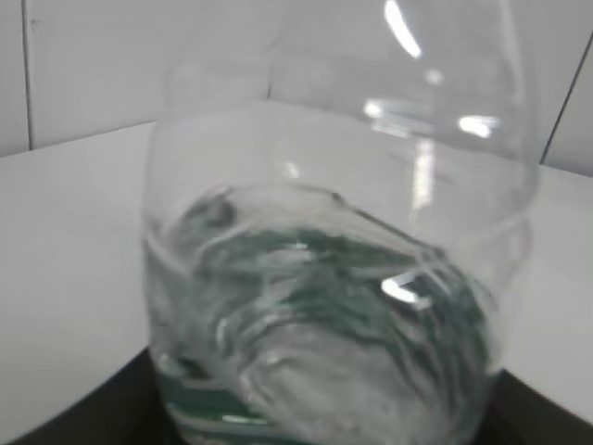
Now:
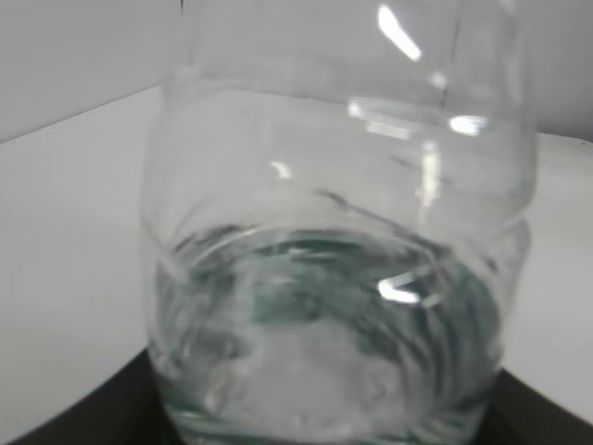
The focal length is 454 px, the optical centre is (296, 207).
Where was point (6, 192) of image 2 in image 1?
[68, 173]
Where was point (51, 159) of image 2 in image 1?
[119, 147]
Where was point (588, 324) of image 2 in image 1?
out of view
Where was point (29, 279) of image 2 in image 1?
[83, 276]
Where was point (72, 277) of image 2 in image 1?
[134, 282]
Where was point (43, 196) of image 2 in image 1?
[107, 184]
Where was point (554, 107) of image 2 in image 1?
out of view
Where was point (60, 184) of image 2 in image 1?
[127, 175]
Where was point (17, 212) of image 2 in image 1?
[77, 197]
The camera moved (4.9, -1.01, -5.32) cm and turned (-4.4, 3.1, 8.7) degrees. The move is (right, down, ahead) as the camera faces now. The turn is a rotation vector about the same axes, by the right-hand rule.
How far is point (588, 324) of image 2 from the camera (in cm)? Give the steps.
Same point in image 1: out of view, so can't triangulate
Depth ≈ 27.4 cm
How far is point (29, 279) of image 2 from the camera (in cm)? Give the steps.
Same point in image 1: (83, 276)
Lens distortion: small
With the camera's turn undone = (83, 276) rotated by (4.4, -3.1, -8.7) degrees = (66, 276)
Parallax in x = 66 - 29 = 37 px
Pixels from centre = 66 - 296 = -230 px
Depth = (focal length × move right - pixels from centre × move ahead) / parallax = (454 × 4.9 - (-230) × (-5.32)) / 37 = (2224.6 - 1223.6) / 37 = 1001 / 37 = 27.1 cm
